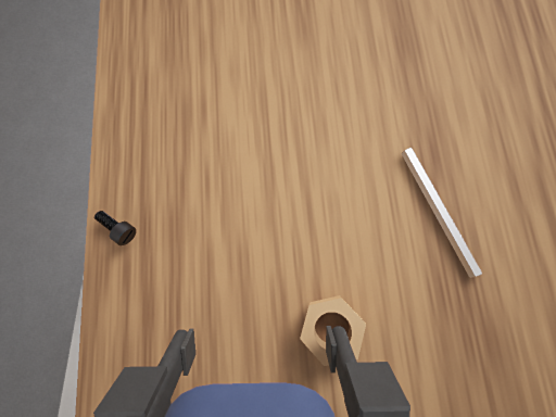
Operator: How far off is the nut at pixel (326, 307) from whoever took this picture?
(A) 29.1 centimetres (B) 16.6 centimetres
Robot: (B)
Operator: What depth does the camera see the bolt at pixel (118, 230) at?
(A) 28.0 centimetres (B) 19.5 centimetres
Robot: (B)
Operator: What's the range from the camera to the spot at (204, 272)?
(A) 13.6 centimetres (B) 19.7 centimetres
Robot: (B)
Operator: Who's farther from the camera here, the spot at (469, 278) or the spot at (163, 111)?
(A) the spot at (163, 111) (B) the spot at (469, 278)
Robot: (A)
